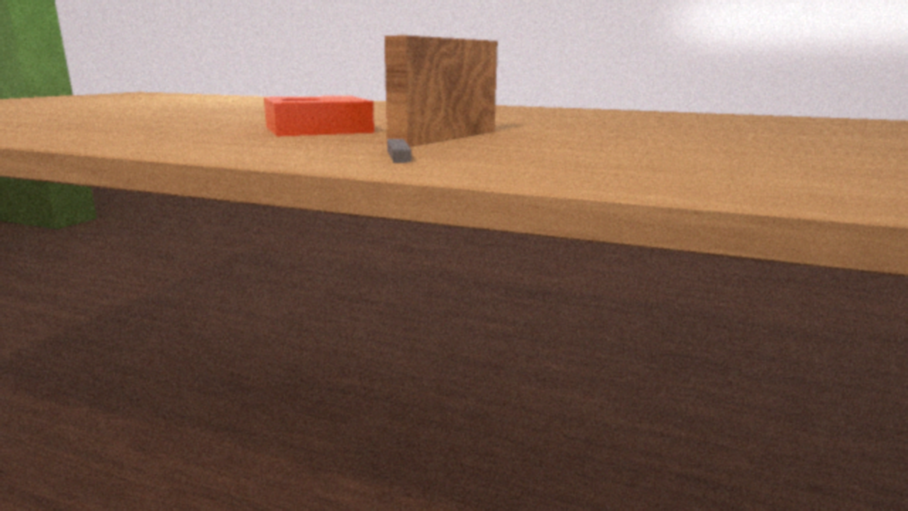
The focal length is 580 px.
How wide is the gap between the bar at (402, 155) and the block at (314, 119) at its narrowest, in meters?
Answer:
0.137
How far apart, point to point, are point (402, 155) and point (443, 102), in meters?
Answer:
0.145
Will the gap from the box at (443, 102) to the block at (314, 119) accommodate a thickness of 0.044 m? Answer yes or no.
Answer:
Yes
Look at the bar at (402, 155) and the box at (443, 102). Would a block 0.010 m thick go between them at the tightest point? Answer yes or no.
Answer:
Yes
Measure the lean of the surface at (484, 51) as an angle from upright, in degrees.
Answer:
0
